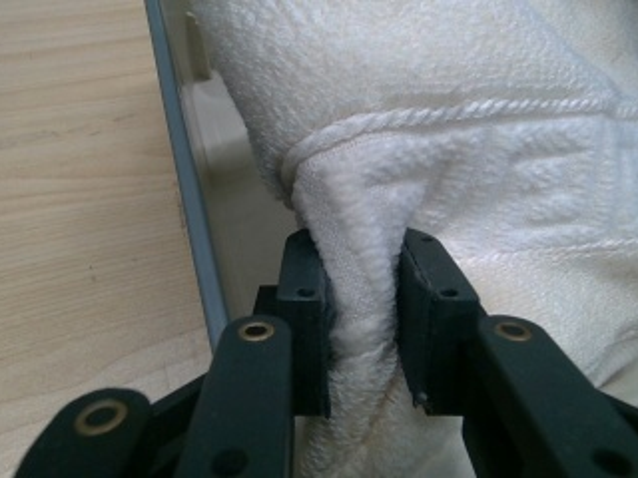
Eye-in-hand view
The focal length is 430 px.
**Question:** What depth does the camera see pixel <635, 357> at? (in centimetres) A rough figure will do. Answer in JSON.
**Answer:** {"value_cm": 17}

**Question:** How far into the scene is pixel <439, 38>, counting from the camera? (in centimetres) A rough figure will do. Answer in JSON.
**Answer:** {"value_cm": 10}

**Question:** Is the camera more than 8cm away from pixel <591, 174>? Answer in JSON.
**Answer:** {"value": true}

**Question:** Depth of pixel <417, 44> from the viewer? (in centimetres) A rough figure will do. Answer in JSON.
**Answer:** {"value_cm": 10}

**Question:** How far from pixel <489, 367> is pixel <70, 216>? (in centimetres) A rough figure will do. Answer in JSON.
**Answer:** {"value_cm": 20}

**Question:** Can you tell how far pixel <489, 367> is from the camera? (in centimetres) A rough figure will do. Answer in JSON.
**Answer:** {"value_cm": 6}

